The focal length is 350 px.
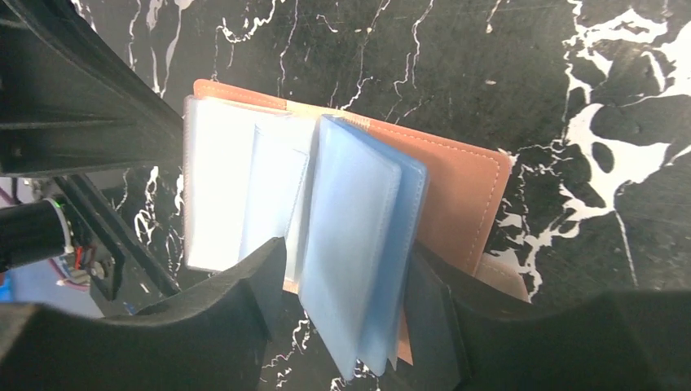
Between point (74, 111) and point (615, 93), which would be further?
point (74, 111)

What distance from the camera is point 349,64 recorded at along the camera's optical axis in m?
0.153

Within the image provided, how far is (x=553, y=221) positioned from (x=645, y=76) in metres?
0.050

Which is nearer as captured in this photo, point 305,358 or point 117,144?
point 117,144

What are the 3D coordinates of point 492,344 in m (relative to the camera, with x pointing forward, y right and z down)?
(0.058, 0.024, 0.024)

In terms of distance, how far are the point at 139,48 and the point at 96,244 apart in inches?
8.71

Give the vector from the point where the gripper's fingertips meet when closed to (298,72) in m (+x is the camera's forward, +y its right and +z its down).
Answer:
(0.021, -0.021, -0.080)

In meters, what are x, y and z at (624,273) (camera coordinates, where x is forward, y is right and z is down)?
(0.114, 0.091, 0.024)

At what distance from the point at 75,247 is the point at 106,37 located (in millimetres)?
234

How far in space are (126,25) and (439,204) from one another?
0.250m

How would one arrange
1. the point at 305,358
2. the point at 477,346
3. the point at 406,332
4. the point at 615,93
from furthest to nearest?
the point at 305,358 > the point at 406,332 > the point at 615,93 > the point at 477,346

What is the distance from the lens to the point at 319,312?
0.157 meters

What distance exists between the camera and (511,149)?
125 mm

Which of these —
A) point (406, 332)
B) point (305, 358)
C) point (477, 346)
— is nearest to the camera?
point (477, 346)

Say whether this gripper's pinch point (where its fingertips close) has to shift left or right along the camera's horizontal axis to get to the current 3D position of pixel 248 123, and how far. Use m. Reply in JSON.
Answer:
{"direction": "left", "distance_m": 0.038}

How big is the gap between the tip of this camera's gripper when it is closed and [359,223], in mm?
25

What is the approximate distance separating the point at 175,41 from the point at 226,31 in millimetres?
49

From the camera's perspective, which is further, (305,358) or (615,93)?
(305,358)

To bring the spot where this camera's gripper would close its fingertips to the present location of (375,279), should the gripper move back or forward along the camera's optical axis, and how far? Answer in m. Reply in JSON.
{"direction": "back", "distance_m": 0.024}

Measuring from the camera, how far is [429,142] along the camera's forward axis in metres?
0.136

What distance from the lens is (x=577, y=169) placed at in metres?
0.115

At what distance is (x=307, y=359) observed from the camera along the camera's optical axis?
0.215 m

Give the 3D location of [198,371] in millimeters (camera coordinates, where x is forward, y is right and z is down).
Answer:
(64, -27, 32)

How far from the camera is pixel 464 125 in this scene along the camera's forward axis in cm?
13.2

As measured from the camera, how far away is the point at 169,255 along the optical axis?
0.932ft

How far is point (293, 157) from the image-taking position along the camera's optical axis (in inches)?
5.71

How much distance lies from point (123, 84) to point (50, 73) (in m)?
0.025
